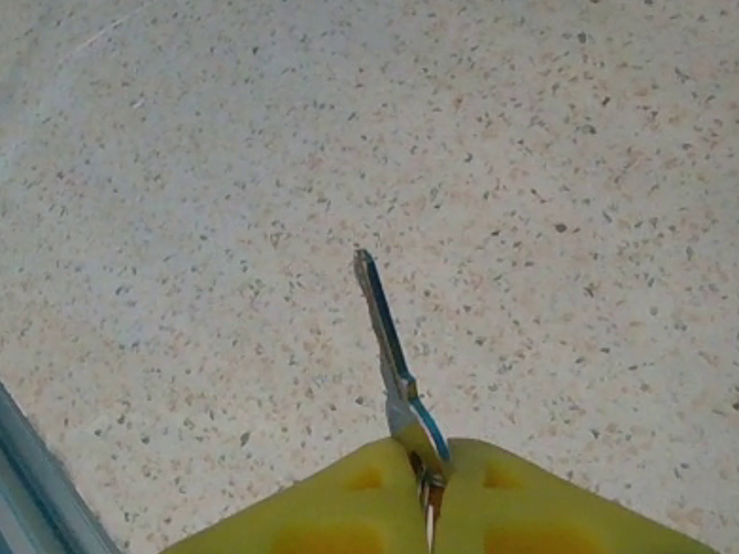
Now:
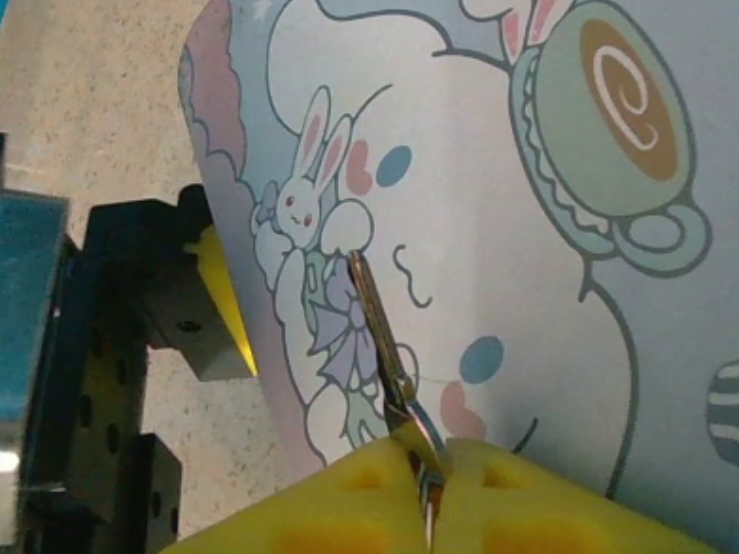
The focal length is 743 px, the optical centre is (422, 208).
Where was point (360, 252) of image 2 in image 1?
moved
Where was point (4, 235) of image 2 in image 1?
moved
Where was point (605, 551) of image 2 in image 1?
on the gripper
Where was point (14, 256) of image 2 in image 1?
moved
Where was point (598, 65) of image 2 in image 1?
out of view
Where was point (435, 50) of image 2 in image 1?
out of view
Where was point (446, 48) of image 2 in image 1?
out of view
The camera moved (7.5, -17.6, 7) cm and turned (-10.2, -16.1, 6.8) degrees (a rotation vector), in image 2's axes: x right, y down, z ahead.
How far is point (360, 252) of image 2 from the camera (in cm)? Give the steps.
Match in image 1: it moved, so can't triangulate
Estimated depth ≈ 12.2 cm
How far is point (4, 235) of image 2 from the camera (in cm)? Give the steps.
Match in image 1: it moved, so can't triangulate
Estimated depth ≈ 10.3 cm
